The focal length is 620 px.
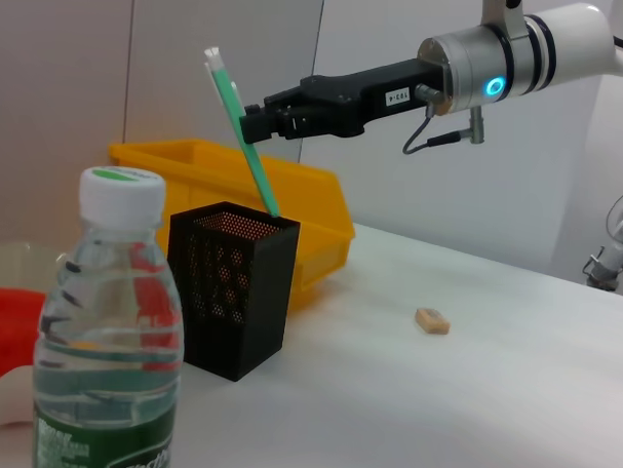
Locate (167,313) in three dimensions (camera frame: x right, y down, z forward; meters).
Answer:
(-0.059, 0.033, 0.258)

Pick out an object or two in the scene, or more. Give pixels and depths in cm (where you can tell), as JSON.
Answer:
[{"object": "knife", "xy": [257, 166]}, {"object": "holder", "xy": [235, 286], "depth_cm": 43.7}]

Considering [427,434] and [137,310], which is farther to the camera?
[427,434]

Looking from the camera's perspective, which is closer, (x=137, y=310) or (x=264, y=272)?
(x=137, y=310)

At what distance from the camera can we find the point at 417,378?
50.4 centimetres

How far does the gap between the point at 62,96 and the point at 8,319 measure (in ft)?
0.781

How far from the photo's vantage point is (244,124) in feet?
1.490

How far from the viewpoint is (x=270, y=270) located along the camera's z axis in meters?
0.454

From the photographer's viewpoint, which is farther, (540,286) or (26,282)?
(540,286)

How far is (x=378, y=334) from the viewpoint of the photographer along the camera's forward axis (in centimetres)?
57.5

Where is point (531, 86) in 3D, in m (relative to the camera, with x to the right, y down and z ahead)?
(0.164, -0.110, 0.472)

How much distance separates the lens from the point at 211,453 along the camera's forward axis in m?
0.372

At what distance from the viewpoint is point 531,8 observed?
839 millimetres

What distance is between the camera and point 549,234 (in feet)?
2.926

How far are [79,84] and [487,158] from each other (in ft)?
1.878

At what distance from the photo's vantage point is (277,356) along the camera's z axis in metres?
0.502

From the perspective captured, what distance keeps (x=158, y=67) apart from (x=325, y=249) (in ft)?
0.835

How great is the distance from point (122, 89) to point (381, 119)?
444 mm
